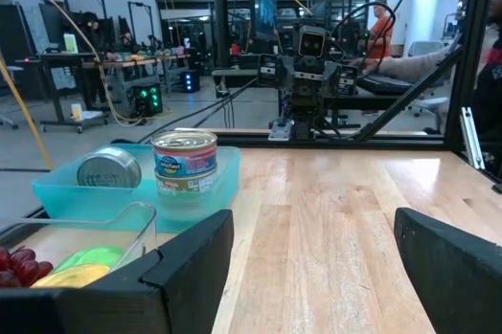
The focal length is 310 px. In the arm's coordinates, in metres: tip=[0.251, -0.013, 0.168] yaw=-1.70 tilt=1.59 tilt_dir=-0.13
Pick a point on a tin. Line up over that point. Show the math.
Tin: pixel (196, 184)
Going straight down, the gripper lands: below the picture
Gap right in the picture ~ -0.130 m
Gap up in the picture ~ 0.286 m
Picture right, in the arm's axes = (cos(yaw), sin(yaw)) = (cos(-1.70), sin(-1.70)) = (-0.129, -0.992)
Picture up, in the arm's axes = (-sin(yaw), cos(yaw)) = (0.992, -0.129)
Move = gap right * picture right + gap up * picture up = -0.130 * (-0.129, -0.992) + 0.286 * (0.992, -0.129) = (0.300, 0.092) m
Target = tip + move = (0.251, -0.013) + (0.300, 0.092) = (0.551, 0.079) m
Length of the move = sqrt(0.300**2 + 0.092**2) = 0.314 m
Lined up before moving (within 0.02 m)? 0.314 >= 0.02, so no
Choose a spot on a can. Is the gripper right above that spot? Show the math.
Can: pixel (183, 146)
Going straight down, the gripper lands: below the picture
Gap right in the picture ~ -0.145 m
Gap up in the picture ~ 0.293 m
Picture right, in the arm's axes = (cos(yaw), sin(yaw)) = (cos(-1.70), sin(-1.70)) = (-0.129, -0.992)
Picture up, in the arm's axes = (-sin(yaw), cos(yaw)) = (0.992, -0.129)
Move = gap right * picture right + gap up * picture up = -0.145 * (-0.129, -0.992) + 0.293 * (0.992, -0.129) = (0.309, 0.106) m
Target = tip + move = (0.251, -0.013) + (0.309, 0.106) = (0.560, 0.093) m
Length of the move = sqrt(0.309**2 + 0.106**2) = 0.327 m
Lined up (within 0.02 m)? 0.327 >= 0.02, so no
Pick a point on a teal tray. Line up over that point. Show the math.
Teal tray: pixel (73, 201)
Going straight down, the gripper lands: below the picture
Gap right in the picture ~ -0.297 m
Gap up in the picture ~ 0.277 m
Picture right, in the arm's axes = (cos(yaw), sin(yaw)) = (cos(-1.70), sin(-1.70)) = (-0.129, -0.992)
Picture up, in the arm's axes = (-sin(yaw), cos(yaw)) = (0.992, -0.129)
Move = gap right * picture right + gap up * picture up = -0.297 * (-0.129, -0.992) + 0.277 * (0.992, -0.129) = (0.313, 0.259) m
Target = tip + move = (0.251, -0.013) + (0.313, 0.259) = (0.564, 0.246) m
Length of the move = sqrt(0.313**2 + 0.259**2) = 0.406 m
Lined up before moving (within 0.02 m)? 0.406 >= 0.02, so no
